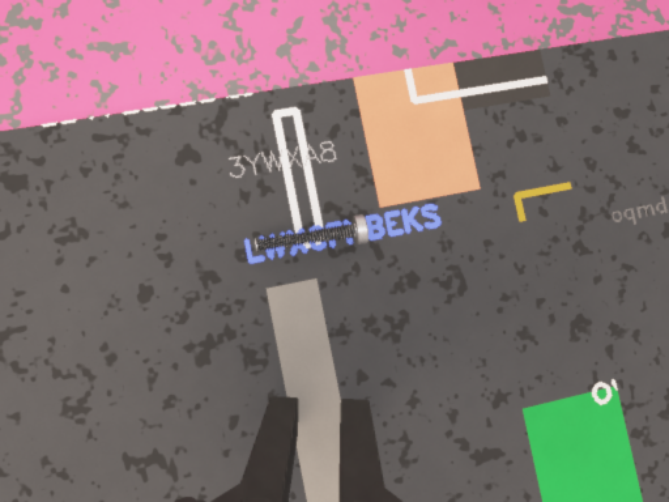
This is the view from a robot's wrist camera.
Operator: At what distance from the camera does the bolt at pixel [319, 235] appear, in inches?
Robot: 6.2 in
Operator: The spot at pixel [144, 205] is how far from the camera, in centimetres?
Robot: 15.8 cm
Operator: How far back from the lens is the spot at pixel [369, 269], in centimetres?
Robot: 16.4 cm
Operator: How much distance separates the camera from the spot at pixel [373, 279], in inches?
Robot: 6.5 in
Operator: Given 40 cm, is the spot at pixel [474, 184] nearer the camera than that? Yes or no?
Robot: Yes
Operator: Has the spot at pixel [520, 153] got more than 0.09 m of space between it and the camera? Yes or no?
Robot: Yes
